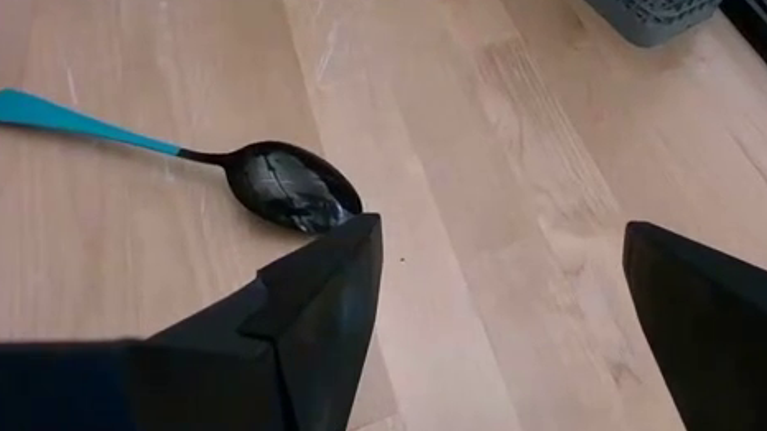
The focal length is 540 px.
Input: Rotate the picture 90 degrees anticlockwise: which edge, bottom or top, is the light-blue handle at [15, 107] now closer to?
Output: bottom
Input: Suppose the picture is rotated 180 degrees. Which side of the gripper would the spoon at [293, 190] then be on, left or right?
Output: right
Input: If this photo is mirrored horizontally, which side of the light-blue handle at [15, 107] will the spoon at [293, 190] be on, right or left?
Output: left
